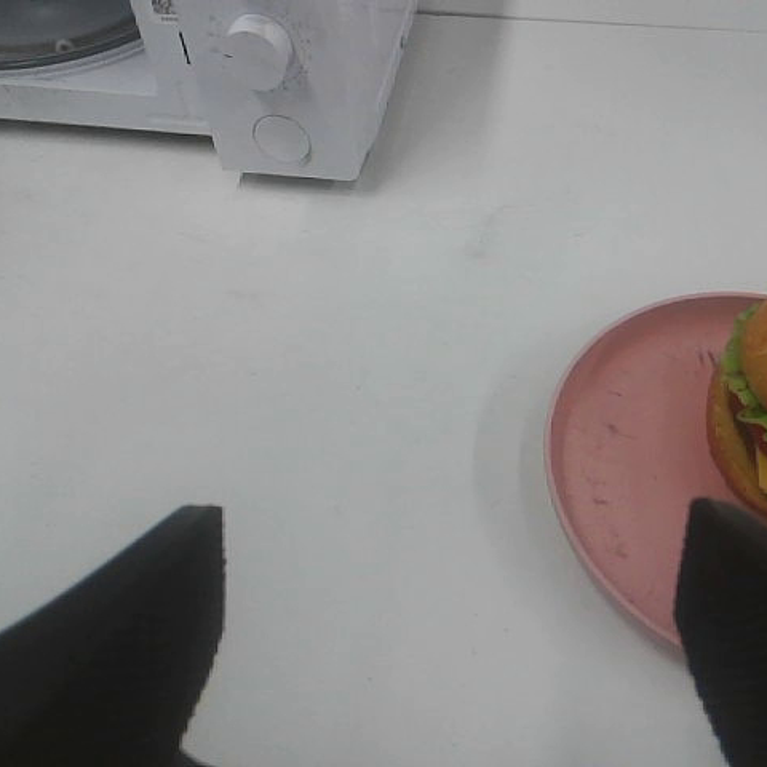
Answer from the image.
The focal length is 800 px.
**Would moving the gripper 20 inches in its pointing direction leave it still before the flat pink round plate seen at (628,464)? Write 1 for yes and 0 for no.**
0

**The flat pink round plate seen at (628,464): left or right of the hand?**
From what I can see, right.

